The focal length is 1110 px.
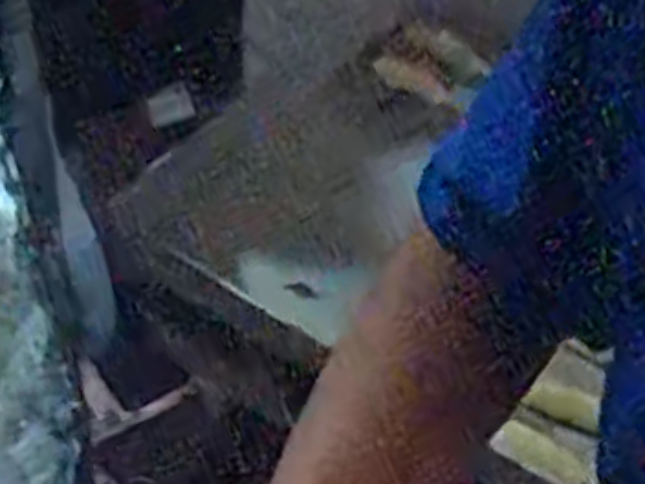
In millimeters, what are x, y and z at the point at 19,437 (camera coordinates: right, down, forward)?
(-141, 91, 508)

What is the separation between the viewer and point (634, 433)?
39.3 centimetres

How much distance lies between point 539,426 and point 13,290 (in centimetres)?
29.8

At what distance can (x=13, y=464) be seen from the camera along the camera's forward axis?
496mm

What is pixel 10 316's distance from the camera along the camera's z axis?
0.562m

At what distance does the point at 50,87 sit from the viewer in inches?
27.54

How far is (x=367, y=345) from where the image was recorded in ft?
1.432

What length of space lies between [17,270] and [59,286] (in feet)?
0.082

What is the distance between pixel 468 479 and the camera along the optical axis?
0.401 m

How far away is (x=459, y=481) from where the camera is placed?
401 millimetres

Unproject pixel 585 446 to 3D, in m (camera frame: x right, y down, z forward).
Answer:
(0.093, 0.072, 0.395)

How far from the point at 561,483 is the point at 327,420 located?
0.300ft

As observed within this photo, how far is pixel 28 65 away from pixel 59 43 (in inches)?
1.70

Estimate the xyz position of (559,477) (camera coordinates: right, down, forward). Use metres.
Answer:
(0.084, 0.083, 0.394)

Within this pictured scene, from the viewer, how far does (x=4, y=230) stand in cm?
60.1

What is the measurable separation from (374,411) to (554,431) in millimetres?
68

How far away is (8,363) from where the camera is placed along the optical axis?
0.538 metres
